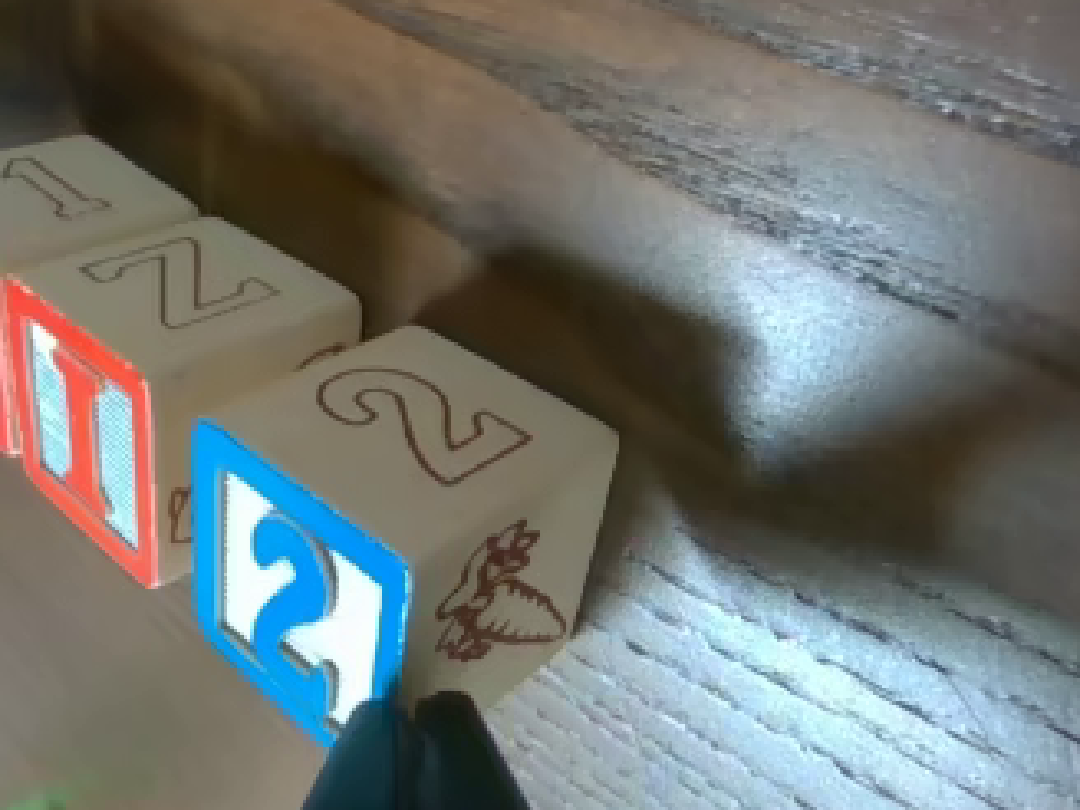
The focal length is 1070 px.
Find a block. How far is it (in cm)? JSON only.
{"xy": [403, 479], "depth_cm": 9.3}
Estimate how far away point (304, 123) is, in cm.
12.0
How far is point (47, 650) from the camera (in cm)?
24.3
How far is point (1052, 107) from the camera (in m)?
0.068
